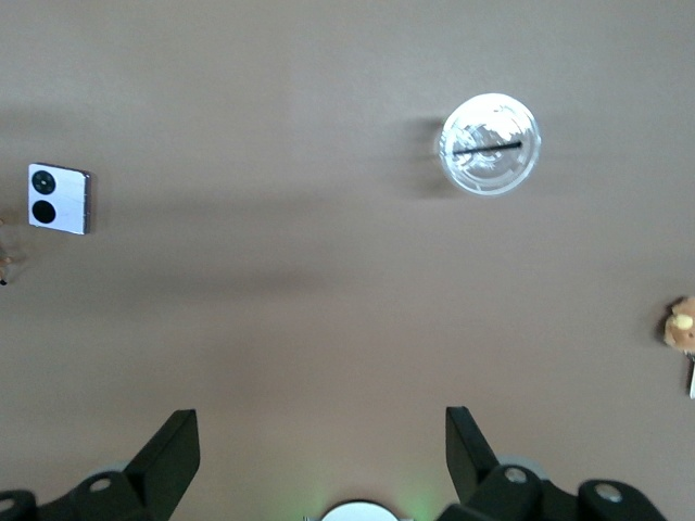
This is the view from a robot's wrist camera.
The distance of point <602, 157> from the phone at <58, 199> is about 0.725 m.
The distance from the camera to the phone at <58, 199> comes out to 0.561 m.
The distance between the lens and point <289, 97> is 0.535 m.
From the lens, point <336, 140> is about 0.548 m away.
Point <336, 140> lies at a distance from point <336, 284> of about 0.198 m.
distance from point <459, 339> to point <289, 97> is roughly 0.411 m
